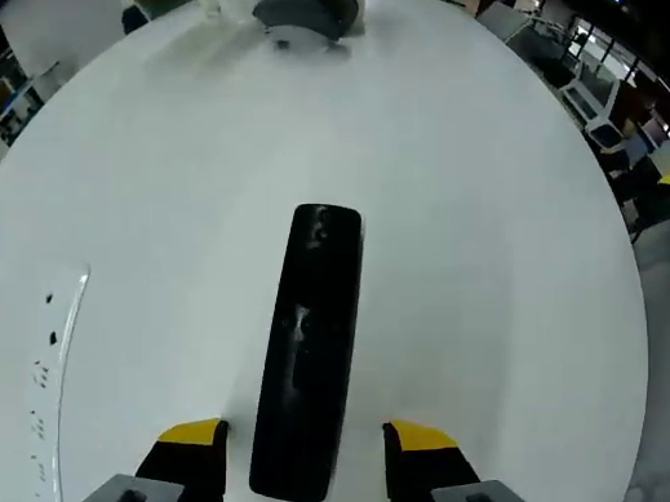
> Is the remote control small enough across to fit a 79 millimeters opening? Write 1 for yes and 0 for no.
1
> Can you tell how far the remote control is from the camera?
Maybe 122 millimeters.
